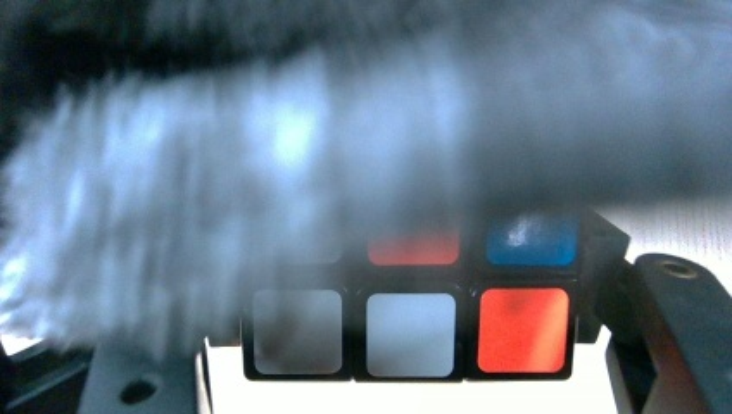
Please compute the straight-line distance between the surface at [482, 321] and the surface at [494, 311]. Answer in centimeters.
Somewhere around 0.3 cm.
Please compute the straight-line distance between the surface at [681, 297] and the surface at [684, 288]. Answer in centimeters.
Somewhere around 0.3 cm.
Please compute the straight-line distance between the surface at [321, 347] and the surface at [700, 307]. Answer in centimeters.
Somewhere around 6.4 cm.
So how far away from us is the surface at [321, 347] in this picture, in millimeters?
Its depth is about 75 mm.
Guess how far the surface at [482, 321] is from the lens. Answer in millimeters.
Maybe 72 mm.
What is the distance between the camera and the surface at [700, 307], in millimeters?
Somewhere near 57 mm.
